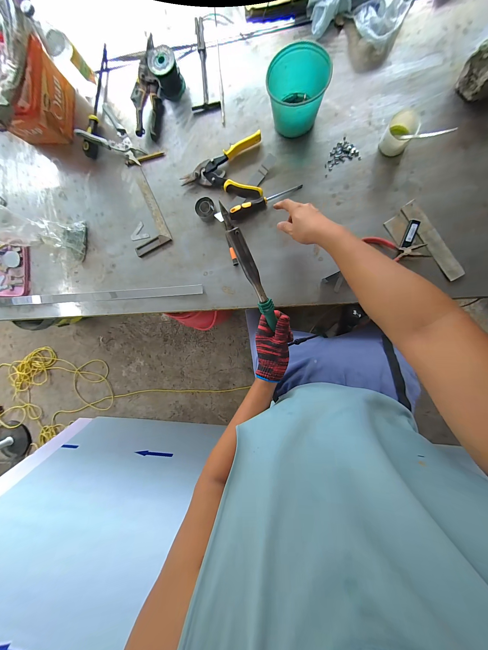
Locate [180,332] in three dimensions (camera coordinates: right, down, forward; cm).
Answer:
(-41.6, 4.6, 143.7)

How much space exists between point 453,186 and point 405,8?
42.1 cm

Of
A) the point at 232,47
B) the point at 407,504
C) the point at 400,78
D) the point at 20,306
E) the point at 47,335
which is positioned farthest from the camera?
the point at 47,335

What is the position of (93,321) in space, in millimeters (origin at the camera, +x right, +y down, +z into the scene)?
(-1039, -26, 1518)

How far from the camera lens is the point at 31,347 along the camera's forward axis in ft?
5.44

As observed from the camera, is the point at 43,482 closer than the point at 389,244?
No

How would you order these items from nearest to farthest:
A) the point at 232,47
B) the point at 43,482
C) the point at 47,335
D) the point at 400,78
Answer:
the point at 400,78 → the point at 232,47 → the point at 43,482 → the point at 47,335

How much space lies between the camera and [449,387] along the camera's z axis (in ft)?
0.79

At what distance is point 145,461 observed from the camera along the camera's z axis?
116.2 centimetres

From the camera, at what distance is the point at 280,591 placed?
171 millimetres

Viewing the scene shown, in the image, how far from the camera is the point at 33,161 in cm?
69.3

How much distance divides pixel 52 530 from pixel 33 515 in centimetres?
11.3

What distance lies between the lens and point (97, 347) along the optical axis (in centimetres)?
152.6

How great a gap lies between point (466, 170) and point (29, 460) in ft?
7.07

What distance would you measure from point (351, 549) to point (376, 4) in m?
1.01

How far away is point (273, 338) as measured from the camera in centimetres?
44.5

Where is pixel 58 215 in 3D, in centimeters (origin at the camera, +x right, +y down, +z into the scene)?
(-57.3, -34.0, 68.1)

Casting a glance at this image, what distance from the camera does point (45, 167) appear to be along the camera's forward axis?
2.274 feet

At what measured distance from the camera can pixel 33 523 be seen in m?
0.89

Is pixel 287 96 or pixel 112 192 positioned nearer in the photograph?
pixel 287 96

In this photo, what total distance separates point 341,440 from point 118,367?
159.2 cm

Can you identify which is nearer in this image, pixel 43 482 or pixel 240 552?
pixel 240 552

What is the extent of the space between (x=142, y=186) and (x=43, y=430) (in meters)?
1.88
